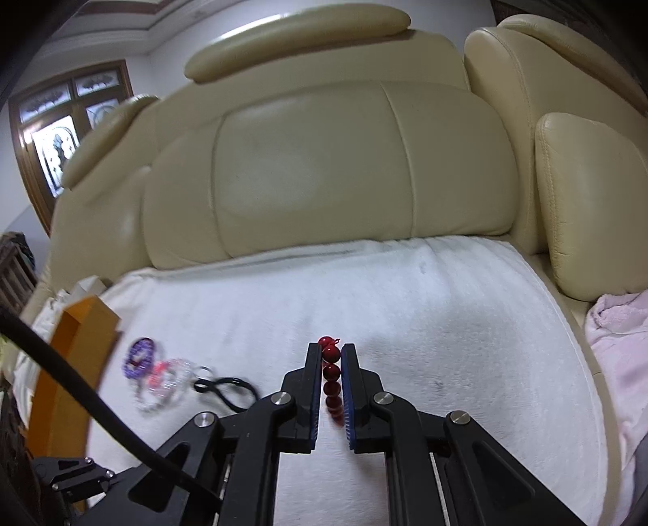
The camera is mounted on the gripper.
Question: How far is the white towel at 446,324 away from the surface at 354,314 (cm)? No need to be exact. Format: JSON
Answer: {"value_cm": 9}

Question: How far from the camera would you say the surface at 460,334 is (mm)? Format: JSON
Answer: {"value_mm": 202}

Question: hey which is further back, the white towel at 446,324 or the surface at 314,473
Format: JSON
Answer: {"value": "white towel at 446,324"}

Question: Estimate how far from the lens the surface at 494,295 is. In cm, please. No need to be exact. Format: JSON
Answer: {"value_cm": 22}

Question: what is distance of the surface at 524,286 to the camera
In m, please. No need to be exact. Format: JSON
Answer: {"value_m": 0.23}

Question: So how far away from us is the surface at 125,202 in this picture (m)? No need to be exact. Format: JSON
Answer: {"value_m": 0.42}

